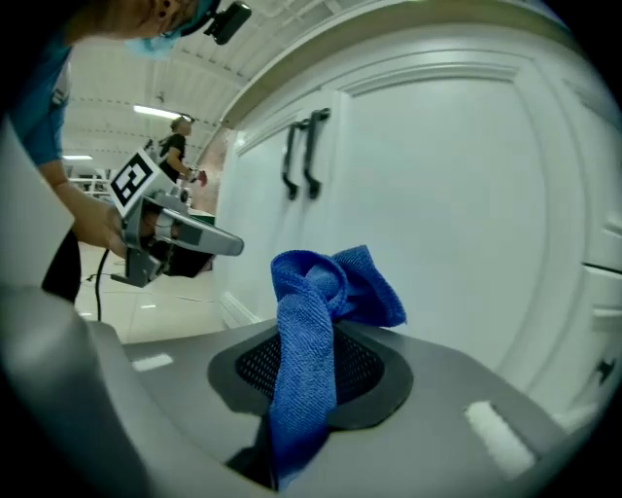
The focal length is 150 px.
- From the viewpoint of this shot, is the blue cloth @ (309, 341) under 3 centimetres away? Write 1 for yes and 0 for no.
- 0
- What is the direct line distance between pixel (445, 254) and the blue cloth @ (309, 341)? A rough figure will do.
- 12 centimetres
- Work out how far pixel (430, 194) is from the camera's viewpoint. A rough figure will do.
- 10 centimetres
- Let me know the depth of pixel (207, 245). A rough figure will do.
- 15 centimetres
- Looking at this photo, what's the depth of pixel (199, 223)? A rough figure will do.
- 14 centimetres
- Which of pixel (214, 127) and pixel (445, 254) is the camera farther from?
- pixel (214, 127)
